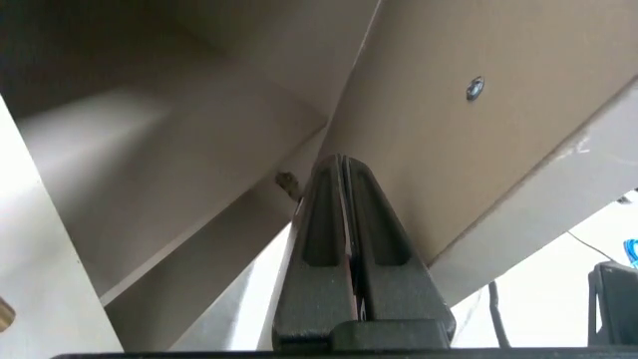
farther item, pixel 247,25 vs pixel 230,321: Pixel 230,321
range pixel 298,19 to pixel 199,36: 180 mm
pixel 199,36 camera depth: 505 mm
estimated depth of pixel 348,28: 397 mm
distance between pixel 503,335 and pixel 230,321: 668 mm
